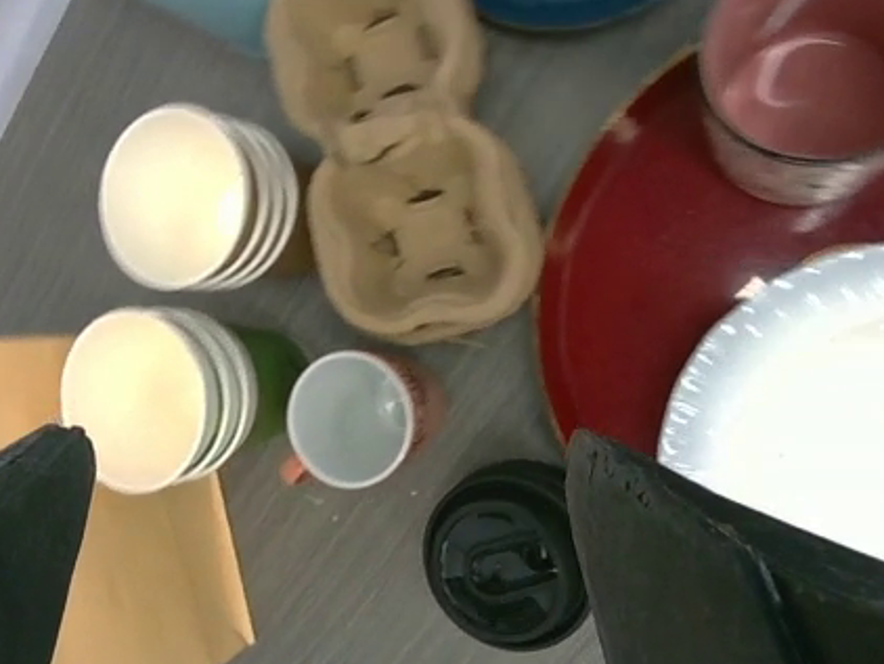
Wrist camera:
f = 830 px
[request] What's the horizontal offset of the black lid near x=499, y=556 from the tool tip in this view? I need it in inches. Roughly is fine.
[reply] right by 3in
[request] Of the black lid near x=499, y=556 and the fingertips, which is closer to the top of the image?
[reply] the fingertips
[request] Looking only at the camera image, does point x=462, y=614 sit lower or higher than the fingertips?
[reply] lower
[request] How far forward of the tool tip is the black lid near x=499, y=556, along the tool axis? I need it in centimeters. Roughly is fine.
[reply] 9cm
